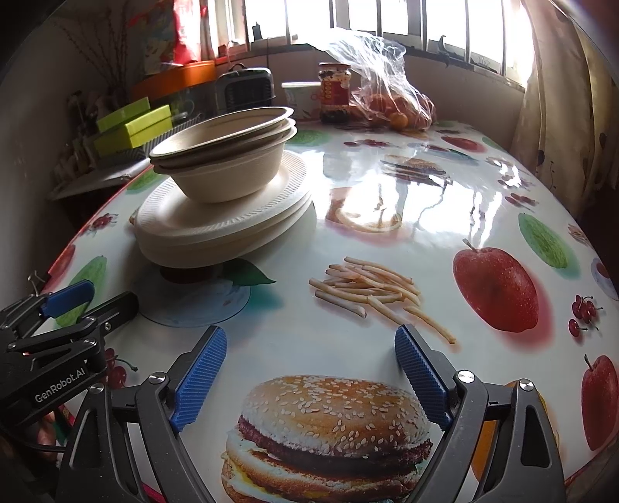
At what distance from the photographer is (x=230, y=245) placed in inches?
5.84

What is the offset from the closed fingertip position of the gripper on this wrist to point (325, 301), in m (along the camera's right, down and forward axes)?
(0.008, -0.014, 0.008)

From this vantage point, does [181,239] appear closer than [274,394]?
No

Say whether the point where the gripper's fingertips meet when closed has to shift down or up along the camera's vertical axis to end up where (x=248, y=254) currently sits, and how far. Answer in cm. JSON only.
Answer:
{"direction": "up", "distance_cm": 4.3}

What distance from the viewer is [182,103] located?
0.526 m

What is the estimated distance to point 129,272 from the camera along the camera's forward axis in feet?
0.540

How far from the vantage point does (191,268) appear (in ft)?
0.534

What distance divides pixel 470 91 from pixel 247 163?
76.3cm

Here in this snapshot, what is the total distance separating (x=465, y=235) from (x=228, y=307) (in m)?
0.195

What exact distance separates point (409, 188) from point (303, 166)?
112mm

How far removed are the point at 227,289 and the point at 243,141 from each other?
97 mm

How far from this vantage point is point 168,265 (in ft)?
0.494

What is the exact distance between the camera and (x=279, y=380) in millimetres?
106

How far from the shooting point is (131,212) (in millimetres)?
239

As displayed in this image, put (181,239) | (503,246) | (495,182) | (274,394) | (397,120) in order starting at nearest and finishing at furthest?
1. (274,394)
2. (181,239)
3. (503,246)
4. (495,182)
5. (397,120)

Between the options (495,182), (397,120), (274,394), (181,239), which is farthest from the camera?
(397,120)

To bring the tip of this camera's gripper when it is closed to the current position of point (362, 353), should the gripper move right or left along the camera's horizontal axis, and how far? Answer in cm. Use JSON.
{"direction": "right", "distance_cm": 2.6}

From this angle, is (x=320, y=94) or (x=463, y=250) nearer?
(x=463, y=250)

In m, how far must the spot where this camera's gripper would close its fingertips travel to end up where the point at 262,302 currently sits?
0.033

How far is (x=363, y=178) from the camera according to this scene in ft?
0.796

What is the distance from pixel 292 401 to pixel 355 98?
0.568 meters

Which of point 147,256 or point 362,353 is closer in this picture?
point 362,353

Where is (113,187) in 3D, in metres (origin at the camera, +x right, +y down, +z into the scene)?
(-0.456, -0.177, 0.394)

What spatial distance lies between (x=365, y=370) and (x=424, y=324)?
4.5cm

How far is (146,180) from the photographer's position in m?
0.301

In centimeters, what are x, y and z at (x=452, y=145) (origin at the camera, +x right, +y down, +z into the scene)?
(27.7, -22.8, 35.7)

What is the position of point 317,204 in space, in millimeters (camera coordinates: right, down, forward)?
(8, -53, 209)
